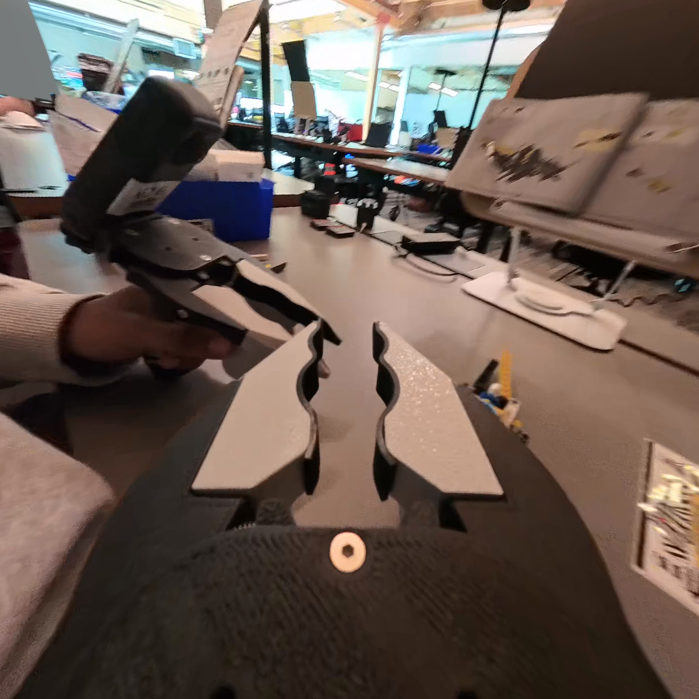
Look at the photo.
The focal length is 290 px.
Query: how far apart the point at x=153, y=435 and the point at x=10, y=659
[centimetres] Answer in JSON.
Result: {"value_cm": 12.2}
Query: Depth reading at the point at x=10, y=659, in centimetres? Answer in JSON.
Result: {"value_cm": 10.6}
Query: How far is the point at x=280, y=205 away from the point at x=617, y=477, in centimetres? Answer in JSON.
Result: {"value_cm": 89.4}
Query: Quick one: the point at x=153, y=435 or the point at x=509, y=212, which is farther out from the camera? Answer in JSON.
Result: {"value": "point at x=509, y=212"}
